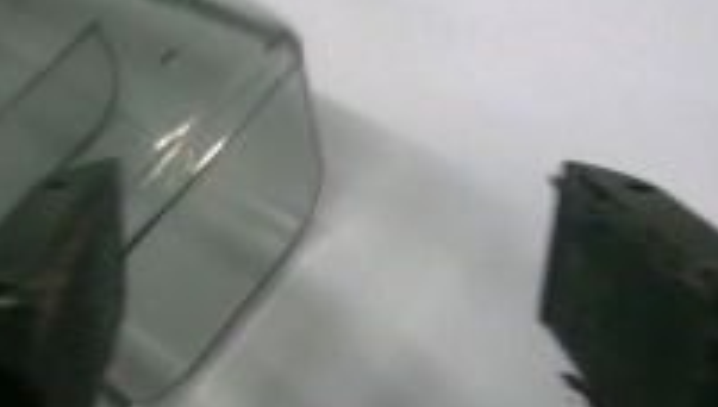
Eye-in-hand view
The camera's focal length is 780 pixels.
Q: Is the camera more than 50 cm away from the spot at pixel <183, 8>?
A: no
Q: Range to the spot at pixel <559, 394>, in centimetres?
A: It's 14.1 cm away.
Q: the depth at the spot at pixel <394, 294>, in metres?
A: The depth is 0.154 m.
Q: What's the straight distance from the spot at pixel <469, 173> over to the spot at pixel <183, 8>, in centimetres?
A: I get 8.8 cm.
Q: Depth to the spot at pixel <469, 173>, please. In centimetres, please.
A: 16.8 cm.
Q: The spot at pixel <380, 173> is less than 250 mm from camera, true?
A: yes
